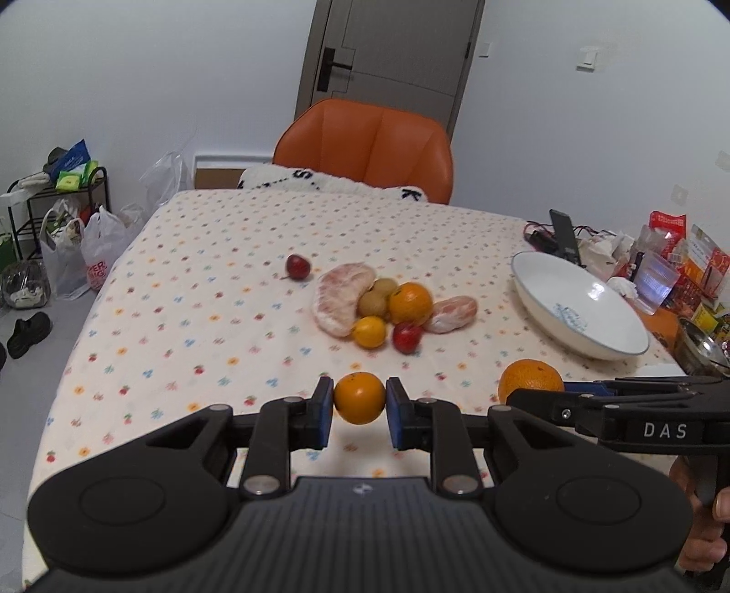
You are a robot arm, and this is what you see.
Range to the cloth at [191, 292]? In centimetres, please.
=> I'd say 27.5 cm.
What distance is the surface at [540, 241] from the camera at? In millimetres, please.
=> I'd estimate 568 mm.
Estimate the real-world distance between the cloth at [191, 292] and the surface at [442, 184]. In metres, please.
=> Around 0.676 m, point to point.
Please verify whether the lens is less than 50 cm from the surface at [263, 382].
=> yes
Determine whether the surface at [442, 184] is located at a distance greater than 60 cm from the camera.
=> yes
